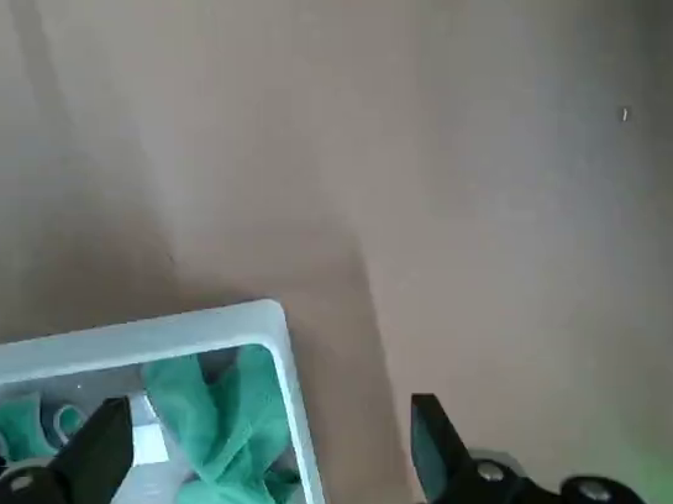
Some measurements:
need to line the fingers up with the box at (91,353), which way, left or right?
Left

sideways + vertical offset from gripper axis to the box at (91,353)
Left 5.1 inches / down 1.7 inches

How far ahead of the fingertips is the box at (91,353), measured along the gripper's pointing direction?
Approx. 6.0 inches

